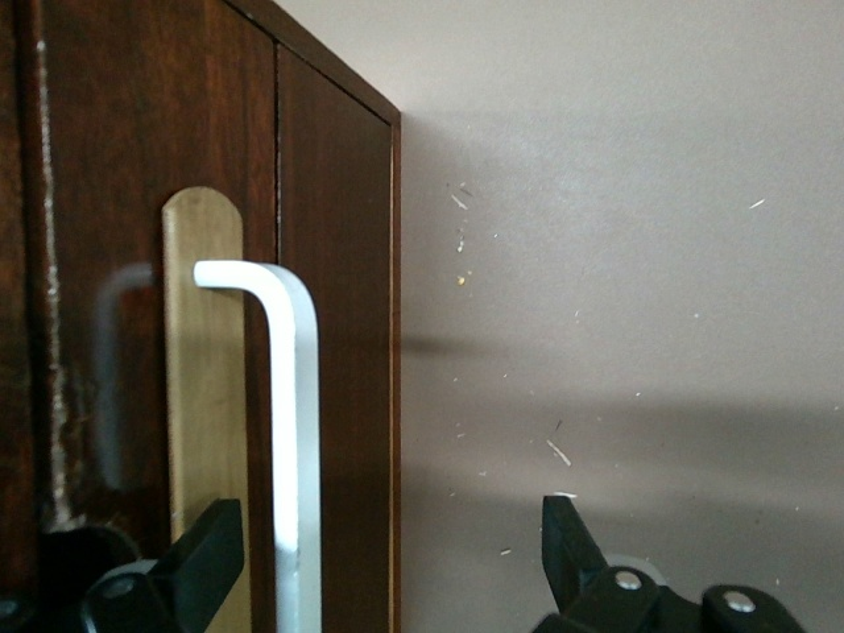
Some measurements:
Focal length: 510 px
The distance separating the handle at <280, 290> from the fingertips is 8.2 centimetres.
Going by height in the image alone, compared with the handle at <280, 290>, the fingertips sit lower.
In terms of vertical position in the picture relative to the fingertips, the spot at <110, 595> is further down.
